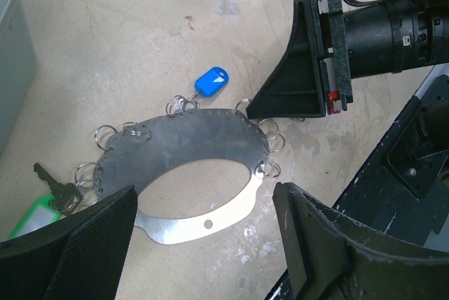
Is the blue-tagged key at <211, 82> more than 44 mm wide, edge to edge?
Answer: No.
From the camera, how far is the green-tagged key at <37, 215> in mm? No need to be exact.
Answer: 225 mm.
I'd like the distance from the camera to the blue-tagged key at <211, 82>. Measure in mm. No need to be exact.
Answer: 299 mm.
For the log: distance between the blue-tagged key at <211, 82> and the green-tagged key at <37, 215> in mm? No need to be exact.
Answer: 192 mm.
